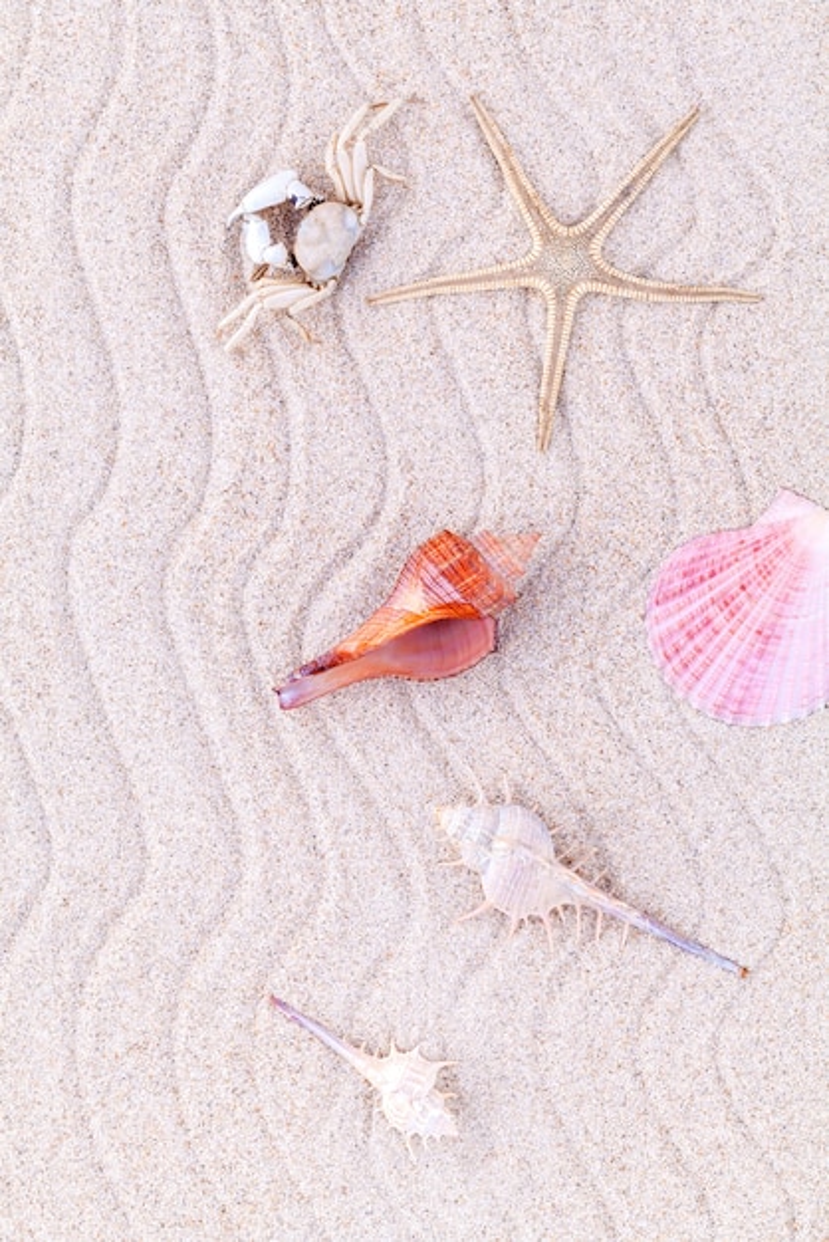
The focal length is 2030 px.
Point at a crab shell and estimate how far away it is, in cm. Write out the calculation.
Position in the image: (326, 241)
Edge pixels: (310, 280), (342, 203)
Span in pixels = √((342 - 310)² + (280 - 203)²) = 83 px
Real span ≈ 2.2 cm
Distance = focal length · real span / span in pixels = 2030 · 2.2 / 83 = 53.8 cm
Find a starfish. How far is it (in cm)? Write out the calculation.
Position in the image: (568, 258)
Edge pixels: (373, 302), (699, 112)
Span in pixels = √((699 - 373)² + (302 - 112)²) = 377 px
Real span ≈ 9.9 cm
Distance = focal length · real span / span in pixels = 2030 · 9.9 / 377 = 53.3 cm
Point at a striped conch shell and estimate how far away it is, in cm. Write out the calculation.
Position in the image: (540, 875)
Edge pixels: (437, 812), (742, 975)
Span in pixels = √((742 - 437)² + (975 - 812)²) = 346 px
Real span ≈ 9.0 cm
Distance = focal length · real span / span in pixels = 2030 · 9.0 / 346 = 52.8 cm
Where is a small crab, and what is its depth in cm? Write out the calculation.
Position in the image: (312, 231)
Edge pixels: (229, 352), (395, 100)
Span in pixels = √((395 - 229)² + (352 - 100)²) = 302 px
Real span ≈ 7.9 cm
Distance = focal length · real span / span in pixels = 2030 · 7.9 / 302 = 53.1 cm
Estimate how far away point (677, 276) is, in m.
0.542
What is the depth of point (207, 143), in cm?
53.7
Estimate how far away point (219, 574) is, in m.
0.538
